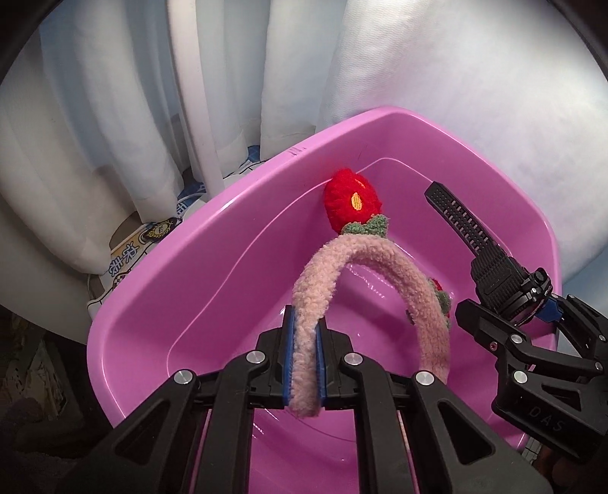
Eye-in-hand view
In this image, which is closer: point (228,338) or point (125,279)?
point (125,279)

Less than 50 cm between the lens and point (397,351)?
Yes

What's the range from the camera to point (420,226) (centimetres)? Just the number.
28.9

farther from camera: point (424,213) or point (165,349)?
point (424,213)

